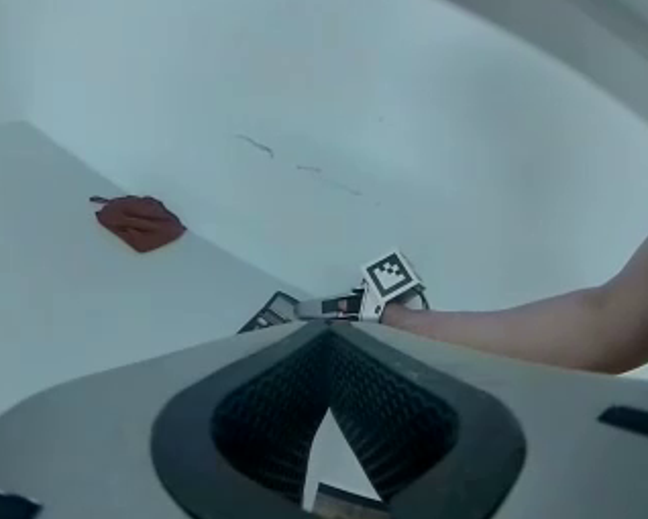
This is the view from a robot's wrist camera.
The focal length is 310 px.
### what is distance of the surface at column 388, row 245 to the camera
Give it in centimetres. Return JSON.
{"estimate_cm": 50.0}

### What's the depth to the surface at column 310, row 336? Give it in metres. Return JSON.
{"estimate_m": 0.103}

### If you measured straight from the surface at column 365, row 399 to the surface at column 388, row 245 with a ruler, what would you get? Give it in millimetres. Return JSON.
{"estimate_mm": 419}

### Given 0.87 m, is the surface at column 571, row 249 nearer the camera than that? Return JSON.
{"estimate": true}

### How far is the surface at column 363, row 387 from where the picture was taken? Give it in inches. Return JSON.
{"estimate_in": 3.8}

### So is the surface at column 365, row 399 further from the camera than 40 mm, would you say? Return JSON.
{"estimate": true}

